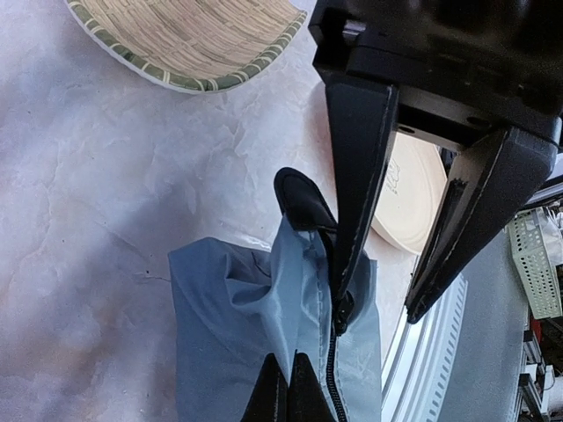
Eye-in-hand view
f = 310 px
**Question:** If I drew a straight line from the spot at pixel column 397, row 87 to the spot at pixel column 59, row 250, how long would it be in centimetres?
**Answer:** 16 cm

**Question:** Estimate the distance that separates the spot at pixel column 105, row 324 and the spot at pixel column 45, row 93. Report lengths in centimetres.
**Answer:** 14 cm

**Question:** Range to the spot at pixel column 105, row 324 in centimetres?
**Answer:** 13 cm

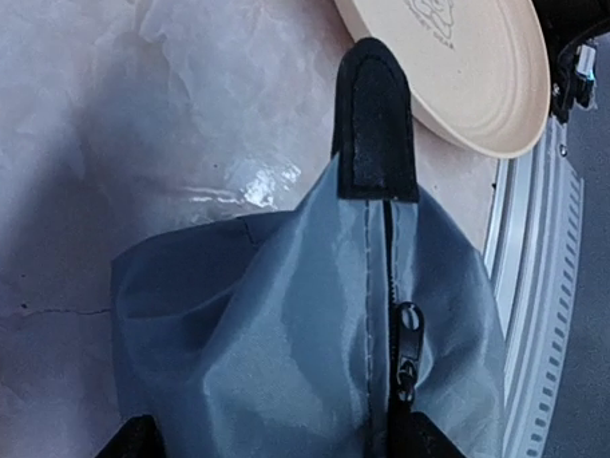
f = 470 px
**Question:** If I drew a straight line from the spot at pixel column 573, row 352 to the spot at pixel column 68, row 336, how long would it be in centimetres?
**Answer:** 34 cm

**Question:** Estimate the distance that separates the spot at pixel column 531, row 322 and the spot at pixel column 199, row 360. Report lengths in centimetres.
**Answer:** 26 cm

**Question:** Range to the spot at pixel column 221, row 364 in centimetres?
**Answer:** 8 cm

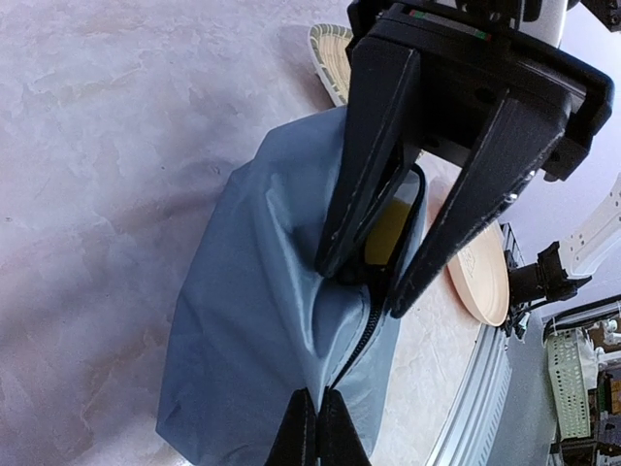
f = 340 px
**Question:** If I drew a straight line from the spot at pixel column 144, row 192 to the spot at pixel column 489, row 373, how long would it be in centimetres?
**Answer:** 45 cm

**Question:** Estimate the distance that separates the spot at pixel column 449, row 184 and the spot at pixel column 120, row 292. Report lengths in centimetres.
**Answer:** 45 cm

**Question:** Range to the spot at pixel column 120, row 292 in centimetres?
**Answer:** 14 cm

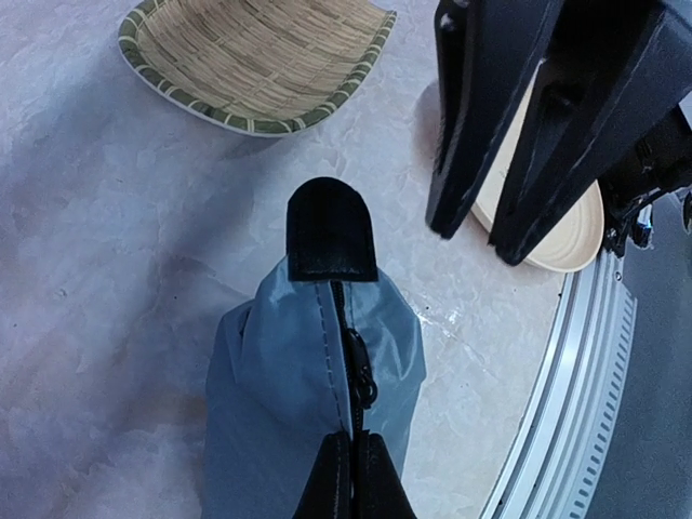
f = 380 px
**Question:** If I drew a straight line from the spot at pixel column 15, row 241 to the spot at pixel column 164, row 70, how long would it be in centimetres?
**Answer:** 14 cm

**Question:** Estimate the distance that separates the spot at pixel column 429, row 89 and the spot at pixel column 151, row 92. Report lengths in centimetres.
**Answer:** 23 cm

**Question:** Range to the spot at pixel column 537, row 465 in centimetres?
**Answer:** 24 cm

